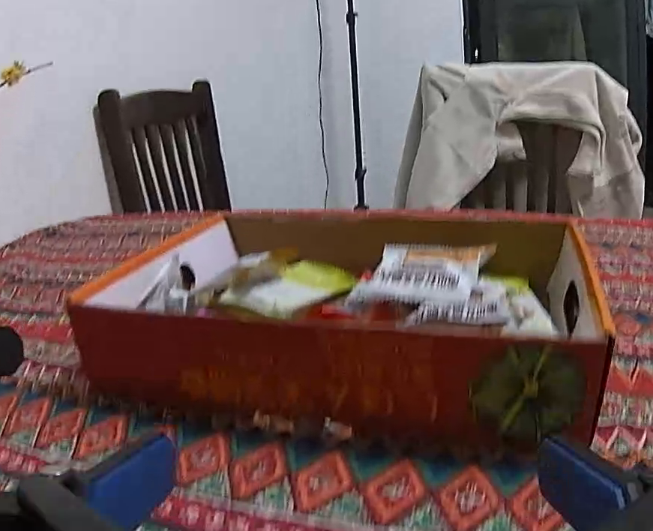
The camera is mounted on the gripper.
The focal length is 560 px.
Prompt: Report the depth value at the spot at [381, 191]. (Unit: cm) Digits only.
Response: 202.1

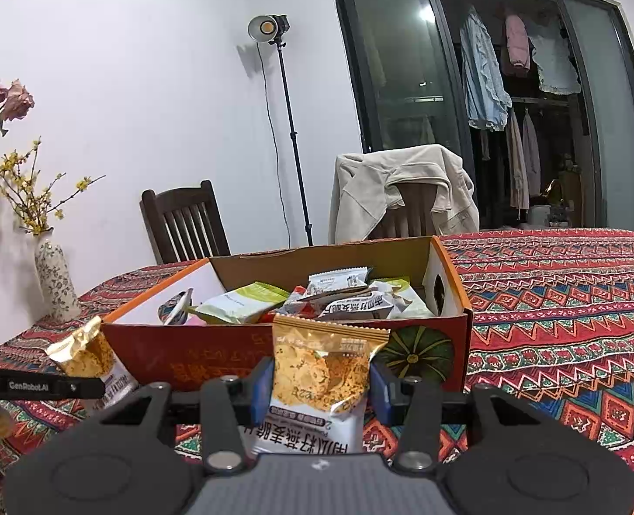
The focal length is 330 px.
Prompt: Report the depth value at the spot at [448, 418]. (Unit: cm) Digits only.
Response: 8.5

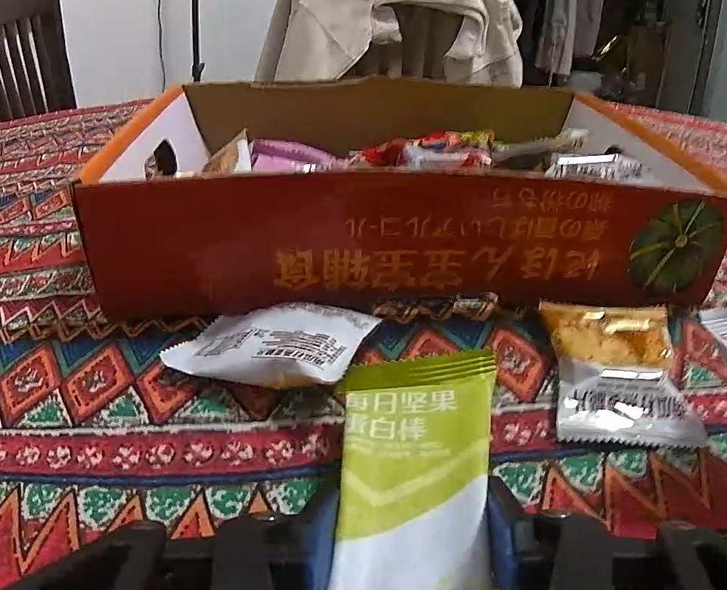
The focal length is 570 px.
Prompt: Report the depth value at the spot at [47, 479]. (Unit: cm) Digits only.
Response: 17.4

